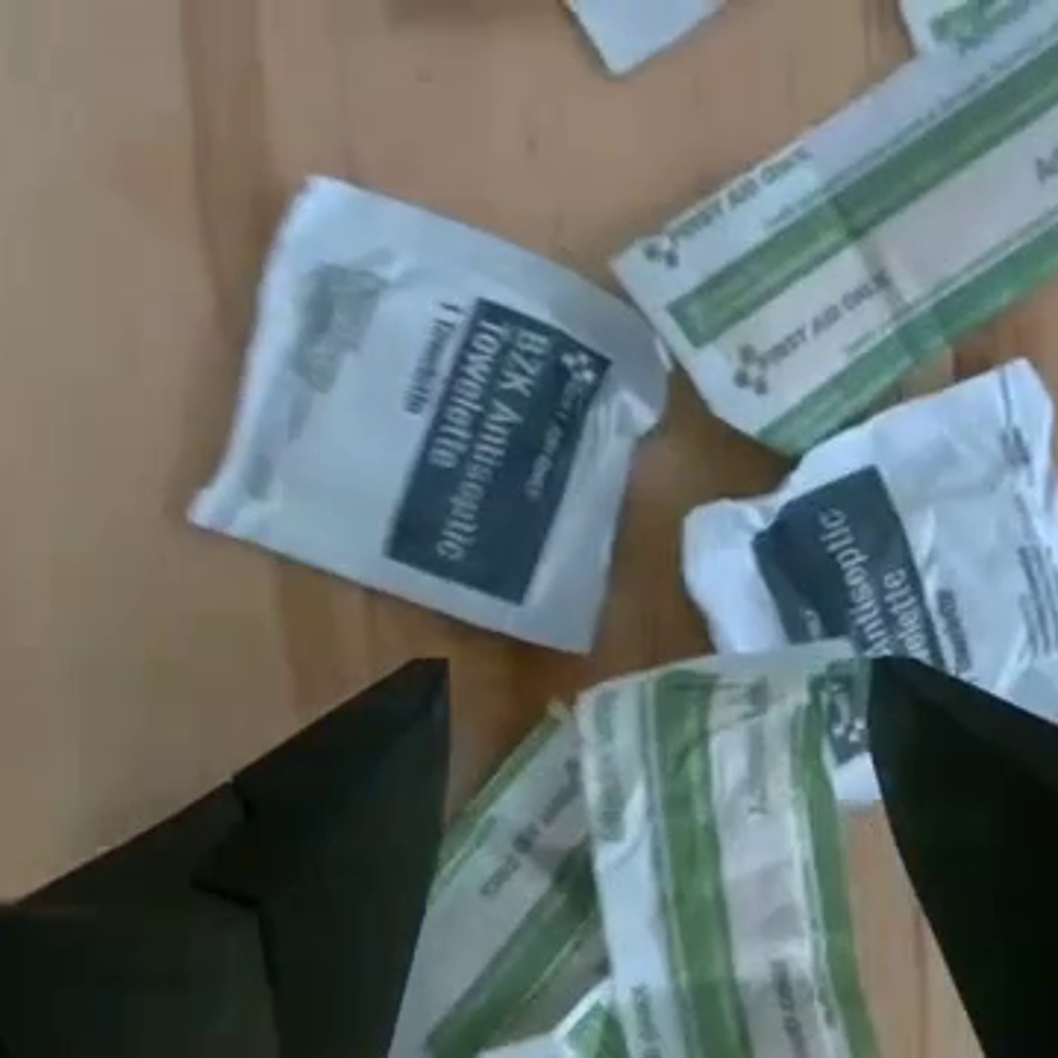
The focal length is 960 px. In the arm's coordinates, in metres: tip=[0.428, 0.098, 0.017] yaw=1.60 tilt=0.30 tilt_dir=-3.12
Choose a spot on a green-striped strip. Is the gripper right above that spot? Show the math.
Green-striped strip: pixel (700, 839)
Spot straight below the gripper: (662, 663)
Offset right in the picture ≈ 0.005 m
Offset up in the picture ≈ -0.025 m
Picture right, in the arm's axes = (cos(yaw), sin(yaw)) = (cos(1.60), sin(1.60)) = (-0.029, 1.000)
Picture up, in the arm's axes = (-sin(yaw), cos(yaw)) = (-1.000, -0.029)
Move = offset right × picture right + offset up × picture up = 0.005 × (-0.029, 1.000) + (-0.025) × (-1.000, -0.029) = (0.025, 0.006) m
Goal = tip + move = (0.428, 0.098) + (0.025, 0.006) = (0.453, 0.104) m
Length of the move = √(0.025² + 0.006²) = 0.026 m
Lined up (within 0.02 m)? 0.026 ≥ 0.02, so no
